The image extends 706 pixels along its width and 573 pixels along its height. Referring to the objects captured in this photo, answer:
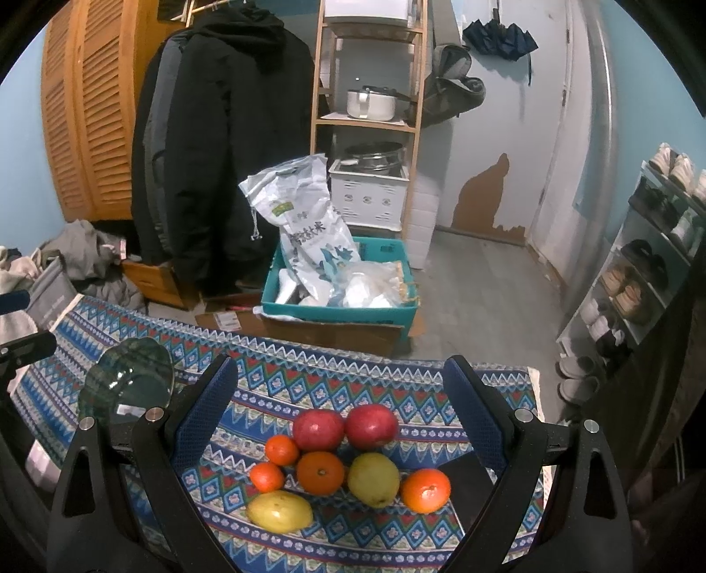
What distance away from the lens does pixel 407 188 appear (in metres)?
0.700

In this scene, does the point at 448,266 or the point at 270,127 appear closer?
the point at 270,127

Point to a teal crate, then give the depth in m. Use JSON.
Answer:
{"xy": [340, 304], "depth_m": 0.618}

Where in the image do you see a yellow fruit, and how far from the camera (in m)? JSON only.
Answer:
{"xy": [279, 510], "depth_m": 0.223}

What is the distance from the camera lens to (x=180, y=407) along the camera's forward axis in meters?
0.071

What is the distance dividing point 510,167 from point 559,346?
40.81 inches

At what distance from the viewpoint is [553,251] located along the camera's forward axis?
1.304m

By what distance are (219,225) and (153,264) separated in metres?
0.268

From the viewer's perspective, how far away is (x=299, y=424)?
12.55 inches

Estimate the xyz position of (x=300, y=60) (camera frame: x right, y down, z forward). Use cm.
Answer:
(-13.3, -73.2, 65.5)

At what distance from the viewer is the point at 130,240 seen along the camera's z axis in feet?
3.058

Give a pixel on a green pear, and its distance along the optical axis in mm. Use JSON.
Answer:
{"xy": [373, 481], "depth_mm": 266}

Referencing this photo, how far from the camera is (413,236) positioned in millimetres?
1169

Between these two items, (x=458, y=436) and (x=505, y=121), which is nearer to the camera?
(x=458, y=436)

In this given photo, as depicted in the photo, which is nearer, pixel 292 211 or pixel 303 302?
pixel 292 211

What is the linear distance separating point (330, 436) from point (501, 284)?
4.174 feet

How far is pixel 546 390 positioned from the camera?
0.755 m

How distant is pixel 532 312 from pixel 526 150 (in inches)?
36.87

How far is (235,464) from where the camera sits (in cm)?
30.5

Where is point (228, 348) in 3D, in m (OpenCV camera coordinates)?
(-0.196, 0.111, 0.438)
